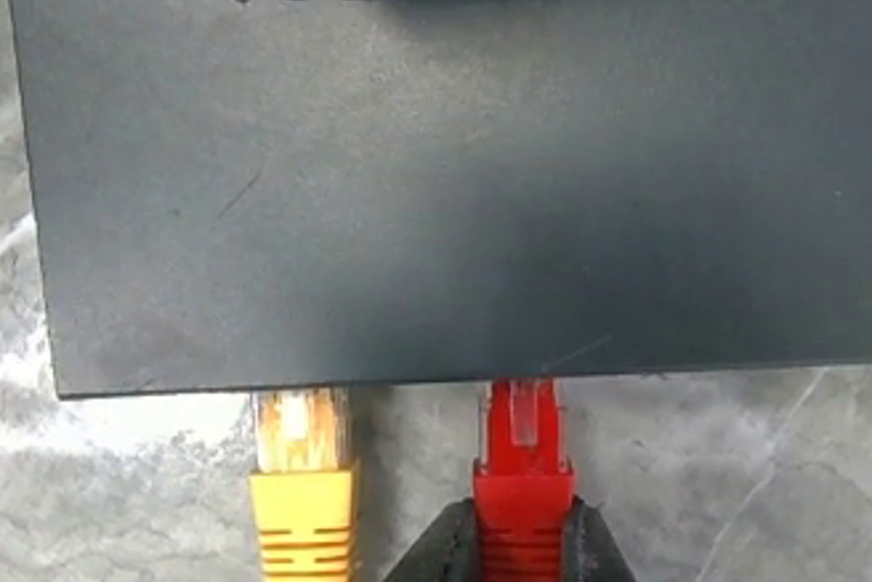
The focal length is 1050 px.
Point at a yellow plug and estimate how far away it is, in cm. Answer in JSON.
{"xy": [304, 482], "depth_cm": 14.1}
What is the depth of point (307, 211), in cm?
12.1
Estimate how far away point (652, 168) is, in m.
0.123
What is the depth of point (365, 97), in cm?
11.9
